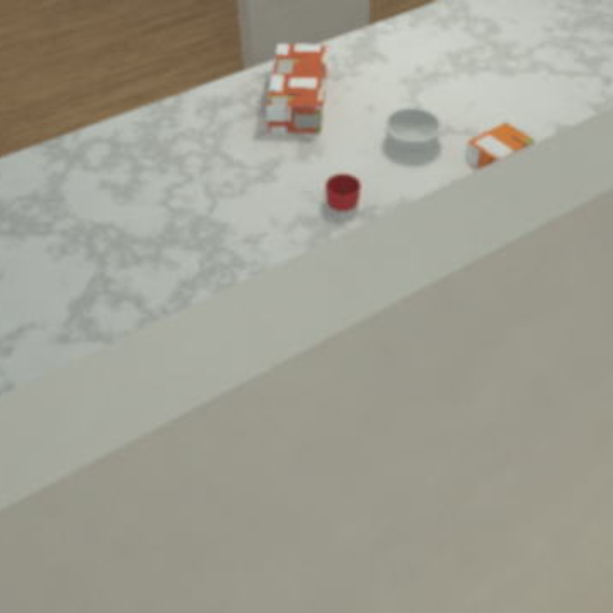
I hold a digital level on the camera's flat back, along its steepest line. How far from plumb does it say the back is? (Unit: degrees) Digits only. 50
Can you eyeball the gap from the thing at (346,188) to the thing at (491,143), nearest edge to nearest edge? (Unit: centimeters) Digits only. 18.4
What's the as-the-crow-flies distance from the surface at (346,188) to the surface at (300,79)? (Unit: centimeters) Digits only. 22.9
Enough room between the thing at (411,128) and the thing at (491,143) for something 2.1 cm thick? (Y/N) Y.
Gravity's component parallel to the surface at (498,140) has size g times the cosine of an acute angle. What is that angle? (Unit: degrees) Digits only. 90
